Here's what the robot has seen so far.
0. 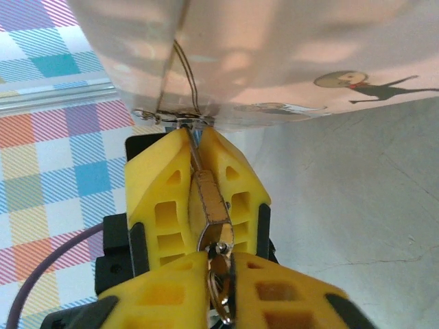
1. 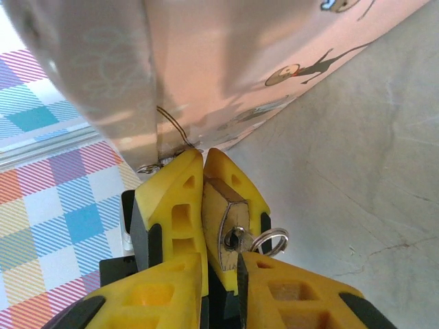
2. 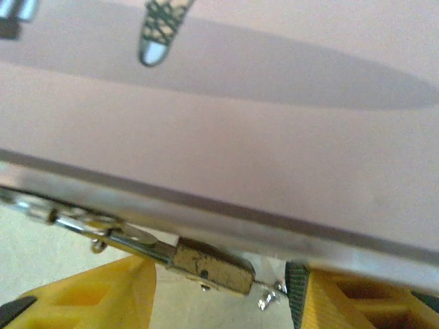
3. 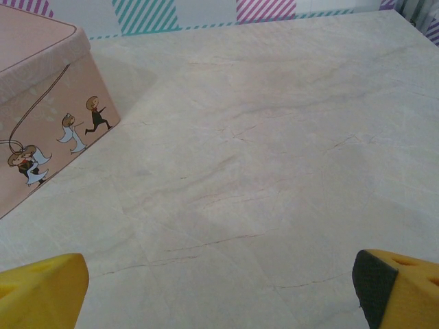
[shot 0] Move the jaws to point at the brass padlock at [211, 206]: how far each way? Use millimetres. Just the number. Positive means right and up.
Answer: (-3, 21)
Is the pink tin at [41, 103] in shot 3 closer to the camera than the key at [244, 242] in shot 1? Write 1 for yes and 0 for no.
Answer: 0
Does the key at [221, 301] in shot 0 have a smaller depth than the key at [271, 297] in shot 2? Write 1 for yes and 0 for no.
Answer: 1
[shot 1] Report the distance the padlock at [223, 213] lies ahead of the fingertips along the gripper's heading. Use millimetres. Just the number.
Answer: 14
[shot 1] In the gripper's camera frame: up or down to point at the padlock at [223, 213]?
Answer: up
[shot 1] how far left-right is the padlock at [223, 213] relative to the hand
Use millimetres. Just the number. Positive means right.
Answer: 1
